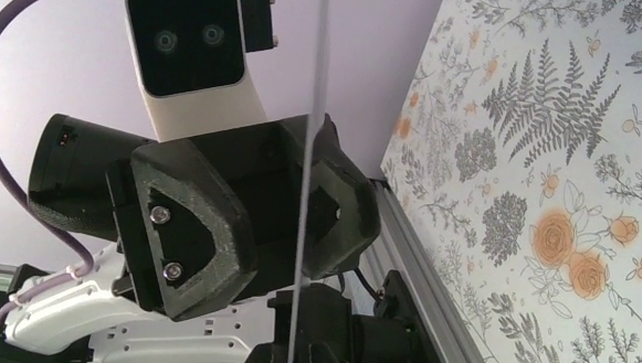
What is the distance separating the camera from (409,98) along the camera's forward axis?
0.65m

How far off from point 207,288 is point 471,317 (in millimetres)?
342

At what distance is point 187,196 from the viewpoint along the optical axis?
0.450 feet

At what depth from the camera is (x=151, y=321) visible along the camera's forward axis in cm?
45.7

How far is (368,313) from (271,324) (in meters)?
0.21

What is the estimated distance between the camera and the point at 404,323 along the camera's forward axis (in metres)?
0.50

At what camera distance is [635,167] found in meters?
0.30

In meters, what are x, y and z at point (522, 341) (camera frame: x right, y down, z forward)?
(0.151, 0.121, 0.363)

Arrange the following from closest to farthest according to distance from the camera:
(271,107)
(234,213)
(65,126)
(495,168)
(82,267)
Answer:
(234,213) < (65,126) < (82,267) < (495,168) < (271,107)

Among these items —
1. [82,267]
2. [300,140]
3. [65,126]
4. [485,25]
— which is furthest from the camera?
[485,25]

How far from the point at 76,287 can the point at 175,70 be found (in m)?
0.26

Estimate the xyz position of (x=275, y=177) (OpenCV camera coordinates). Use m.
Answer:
(-0.019, -0.002, 0.197)

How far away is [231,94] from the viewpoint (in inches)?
7.80

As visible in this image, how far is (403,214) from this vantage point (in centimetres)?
60.0

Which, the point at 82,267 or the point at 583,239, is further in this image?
the point at 82,267

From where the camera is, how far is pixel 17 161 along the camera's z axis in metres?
0.65

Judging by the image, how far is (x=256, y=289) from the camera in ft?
0.62

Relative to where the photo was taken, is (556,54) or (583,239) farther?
(556,54)

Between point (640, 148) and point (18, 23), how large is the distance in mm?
645

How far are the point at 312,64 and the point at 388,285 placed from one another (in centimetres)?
30.8

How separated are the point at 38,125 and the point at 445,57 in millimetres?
542

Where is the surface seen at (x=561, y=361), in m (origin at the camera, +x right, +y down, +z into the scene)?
(0.161, 0.121, 0.323)

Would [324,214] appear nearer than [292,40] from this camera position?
Yes
